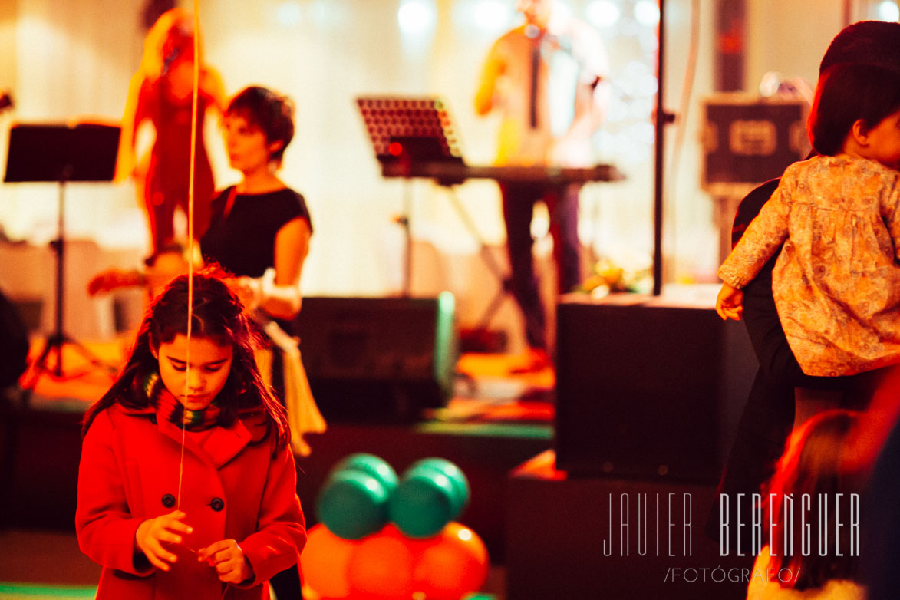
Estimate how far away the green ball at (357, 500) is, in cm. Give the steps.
Opposite edges: (316, 505), (388, 505)
Physical size ~ 21.8 cm
Size in pixels = 388 - 316 = 72 px
Focal length ~ 2120 px
Depth = focal length * physical size / size in pixels = 2120 * 21.8 / 72 = 641.9 cm
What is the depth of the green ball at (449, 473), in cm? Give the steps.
Opposite edges: (419, 460), (464, 509)
Physical size ~ 21.5 cm
Size in pixels = sqrt((464 - 419)**2 + (509 - 460)**2) = 67 px
Depth = focal length * physical size / size in pixels = 2120 * 21.5 / 67 = 680.3 cm
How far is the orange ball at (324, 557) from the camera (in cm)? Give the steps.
Opposite edges: (321, 524), (321, 598)
Physical size ~ 22.8 cm
Size in pixels = 598 - 524 = 74 px
Depth = focal length * physical size / size in pixels = 2120 * 22.8 / 74 = 653.2 cm
